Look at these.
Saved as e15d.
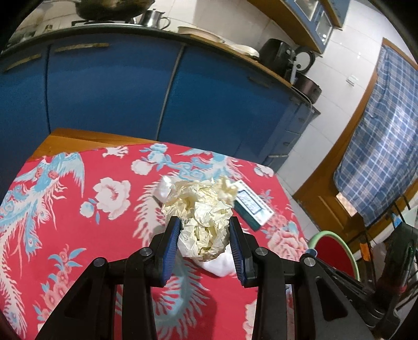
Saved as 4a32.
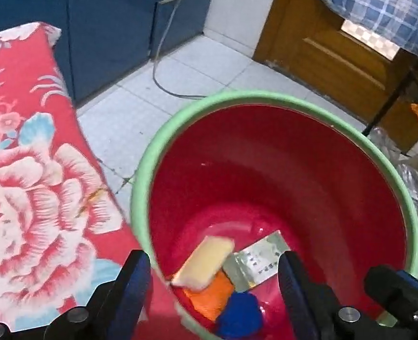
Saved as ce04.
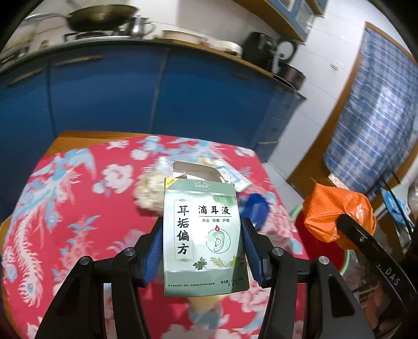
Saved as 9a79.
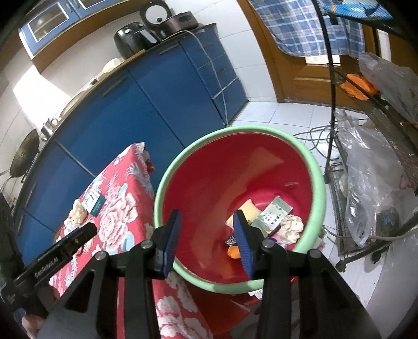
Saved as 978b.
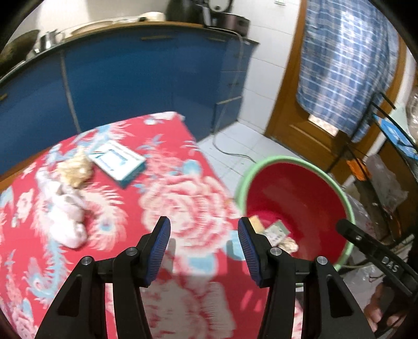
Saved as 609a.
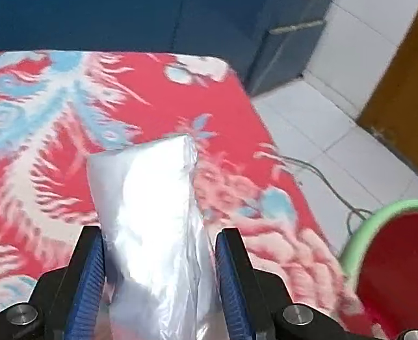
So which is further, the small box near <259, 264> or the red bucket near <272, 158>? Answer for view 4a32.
the small box

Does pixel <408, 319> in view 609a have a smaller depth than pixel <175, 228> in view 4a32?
no

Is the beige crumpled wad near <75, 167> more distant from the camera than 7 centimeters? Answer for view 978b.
yes

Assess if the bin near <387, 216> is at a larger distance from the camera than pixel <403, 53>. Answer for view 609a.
no

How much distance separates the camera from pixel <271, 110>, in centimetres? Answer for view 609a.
~135.9 centimeters

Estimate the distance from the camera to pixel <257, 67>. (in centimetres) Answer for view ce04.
~62.1 centimeters

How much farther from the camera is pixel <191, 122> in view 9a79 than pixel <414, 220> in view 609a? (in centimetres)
59.3 centimeters

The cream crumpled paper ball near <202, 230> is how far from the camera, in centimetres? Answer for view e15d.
~10.2 centimeters

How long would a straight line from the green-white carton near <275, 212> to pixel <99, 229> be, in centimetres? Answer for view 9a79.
~39.3 centimeters

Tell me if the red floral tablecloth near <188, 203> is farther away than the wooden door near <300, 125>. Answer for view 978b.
no

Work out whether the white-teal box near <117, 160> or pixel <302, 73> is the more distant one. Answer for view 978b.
pixel <302, 73>

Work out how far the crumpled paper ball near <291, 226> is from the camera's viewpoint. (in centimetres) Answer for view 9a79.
~30.7 centimeters

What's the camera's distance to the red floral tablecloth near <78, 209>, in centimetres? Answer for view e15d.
~16.6 centimeters

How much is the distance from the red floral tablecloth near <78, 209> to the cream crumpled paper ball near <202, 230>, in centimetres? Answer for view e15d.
~18.3 centimeters

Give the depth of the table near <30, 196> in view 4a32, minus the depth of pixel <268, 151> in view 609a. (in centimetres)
-17.6 centimeters

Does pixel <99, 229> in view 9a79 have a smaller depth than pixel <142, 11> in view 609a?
yes

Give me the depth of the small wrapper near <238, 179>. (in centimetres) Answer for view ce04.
~32.7 centimeters

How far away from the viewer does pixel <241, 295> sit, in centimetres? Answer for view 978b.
~12.9 centimeters

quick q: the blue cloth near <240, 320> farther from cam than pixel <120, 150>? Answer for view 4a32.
no

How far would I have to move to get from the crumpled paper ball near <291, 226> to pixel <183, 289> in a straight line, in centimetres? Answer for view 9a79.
~25.9 centimeters

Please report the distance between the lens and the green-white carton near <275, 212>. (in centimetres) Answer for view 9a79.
~36.1 centimeters

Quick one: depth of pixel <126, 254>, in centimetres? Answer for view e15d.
~15.7 centimeters

